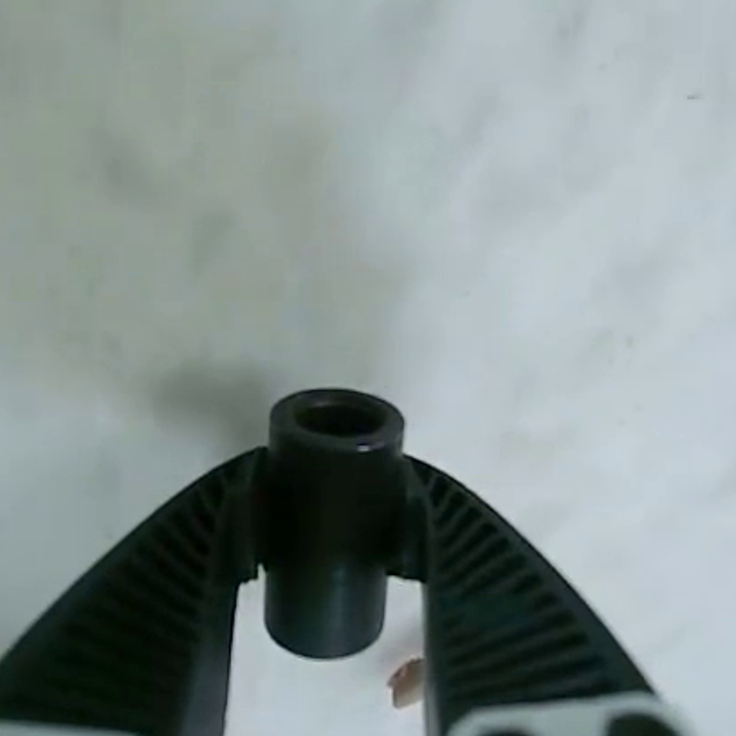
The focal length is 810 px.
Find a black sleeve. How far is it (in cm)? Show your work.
Position in the image: (334, 552)
Opposite edges: (340, 390), (340, 657)
Size in pixels = 657 - 390 = 267 px
Actual size: about 4.1 cm
Depth = focal length * actual size / size in pixels = 810 * 4.1 / 267 = 12.4 cm
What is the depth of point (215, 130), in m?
0.129
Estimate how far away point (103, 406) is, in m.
0.139
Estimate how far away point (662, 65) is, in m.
0.133
